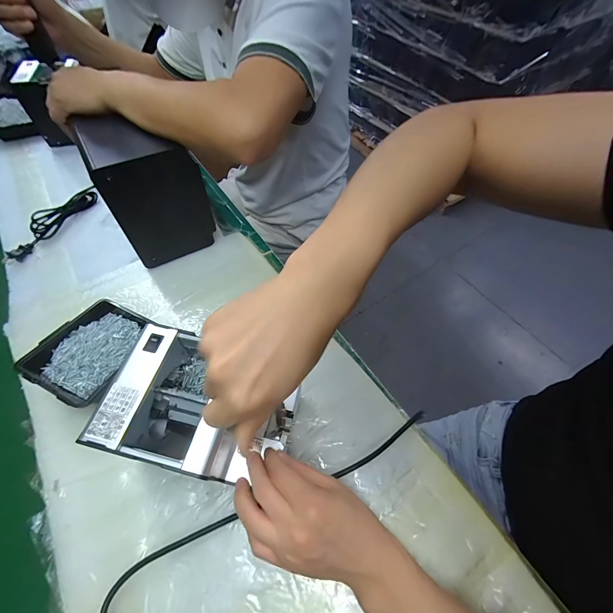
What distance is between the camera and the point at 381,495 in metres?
0.364

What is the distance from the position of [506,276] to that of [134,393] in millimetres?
1805

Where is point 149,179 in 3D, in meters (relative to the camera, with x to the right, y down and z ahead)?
(-0.229, -0.185, 0.431)

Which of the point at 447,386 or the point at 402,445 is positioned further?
the point at 447,386

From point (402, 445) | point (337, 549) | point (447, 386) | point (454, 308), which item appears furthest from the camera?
point (454, 308)

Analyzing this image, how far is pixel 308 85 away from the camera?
434 mm

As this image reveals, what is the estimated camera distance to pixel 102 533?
0.335 metres

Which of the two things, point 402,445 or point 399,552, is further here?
point 402,445

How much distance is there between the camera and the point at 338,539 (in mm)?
248

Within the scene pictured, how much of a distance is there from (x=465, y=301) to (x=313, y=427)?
1.322 m

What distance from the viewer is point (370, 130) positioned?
194.1 cm

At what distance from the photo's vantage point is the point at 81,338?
1.346 ft

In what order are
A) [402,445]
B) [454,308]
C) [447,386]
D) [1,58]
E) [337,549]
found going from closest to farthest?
[337,549] < [402,445] < [1,58] < [447,386] < [454,308]

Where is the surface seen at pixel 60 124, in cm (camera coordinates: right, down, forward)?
(-39.3, -29.1, 47.2)

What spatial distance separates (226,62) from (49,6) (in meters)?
0.297

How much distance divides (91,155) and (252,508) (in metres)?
0.485

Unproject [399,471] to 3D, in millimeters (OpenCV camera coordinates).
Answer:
(119, 210, 378)

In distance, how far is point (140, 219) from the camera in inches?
18.35

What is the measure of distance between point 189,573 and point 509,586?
349 mm

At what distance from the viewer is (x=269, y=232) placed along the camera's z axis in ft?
2.744

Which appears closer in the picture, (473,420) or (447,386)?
(473,420)

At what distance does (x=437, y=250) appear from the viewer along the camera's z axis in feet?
4.905

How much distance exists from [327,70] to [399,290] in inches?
44.35
